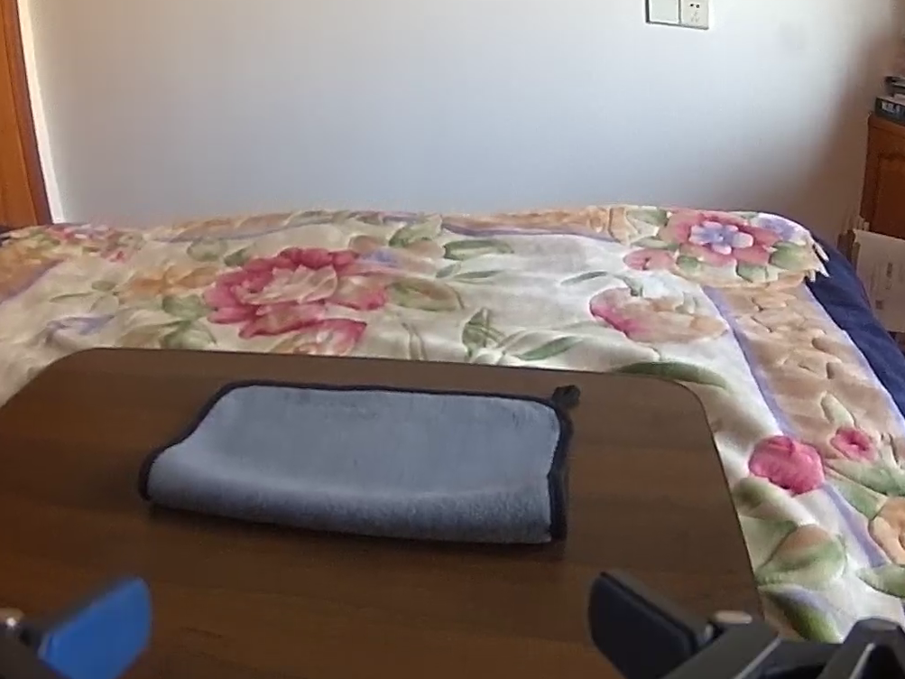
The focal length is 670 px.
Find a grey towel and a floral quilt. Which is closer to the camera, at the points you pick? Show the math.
Grey towel: at (423, 465), depth ≈ 46.6 cm
Floral quilt: at (854, 530), depth ≈ 39.2 cm
Compare the depths: 39.2 < 46.6
Closer to the camera: floral quilt
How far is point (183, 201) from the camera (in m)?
1.86
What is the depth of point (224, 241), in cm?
102.5
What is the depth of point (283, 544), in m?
0.42
